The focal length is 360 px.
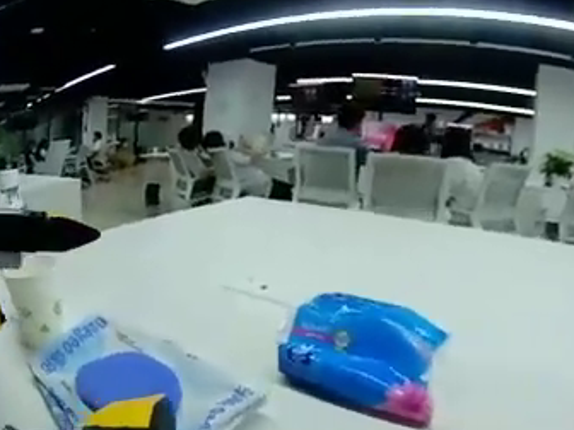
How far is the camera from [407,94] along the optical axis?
332.1cm

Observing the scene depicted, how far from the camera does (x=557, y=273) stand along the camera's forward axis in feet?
1.647

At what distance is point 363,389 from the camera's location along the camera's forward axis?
0.796 feet

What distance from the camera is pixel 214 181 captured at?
358.4 centimetres

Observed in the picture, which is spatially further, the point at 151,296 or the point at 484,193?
the point at 484,193

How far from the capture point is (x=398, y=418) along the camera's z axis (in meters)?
0.228

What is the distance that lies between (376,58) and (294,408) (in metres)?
5.597

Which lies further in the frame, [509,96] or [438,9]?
[509,96]

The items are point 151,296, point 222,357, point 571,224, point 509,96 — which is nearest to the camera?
point 222,357

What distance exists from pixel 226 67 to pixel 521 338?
5.599m

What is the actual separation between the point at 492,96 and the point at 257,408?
5.559m

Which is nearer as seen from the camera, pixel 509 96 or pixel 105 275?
pixel 105 275

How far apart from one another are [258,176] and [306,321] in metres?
3.115

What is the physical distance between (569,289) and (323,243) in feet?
1.521

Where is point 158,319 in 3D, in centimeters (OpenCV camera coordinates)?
(-15.9, 11.9, 40.1)

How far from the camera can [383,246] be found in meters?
0.685

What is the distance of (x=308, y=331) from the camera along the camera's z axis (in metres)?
0.292

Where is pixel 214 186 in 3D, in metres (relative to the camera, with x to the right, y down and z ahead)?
(-0.736, -0.285, 3.584)

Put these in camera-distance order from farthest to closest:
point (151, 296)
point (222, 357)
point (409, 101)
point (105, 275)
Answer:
1. point (409, 101)
2. point (105, 275)
3. point (151, 296)
4. point (222, 357)

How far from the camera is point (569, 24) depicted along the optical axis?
2844 mm

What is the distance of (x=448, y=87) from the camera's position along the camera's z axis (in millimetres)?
4714

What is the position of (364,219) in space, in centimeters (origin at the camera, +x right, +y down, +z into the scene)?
(20.0, 1.1, 91.7)

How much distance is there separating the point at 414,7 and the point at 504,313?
164.18 inches
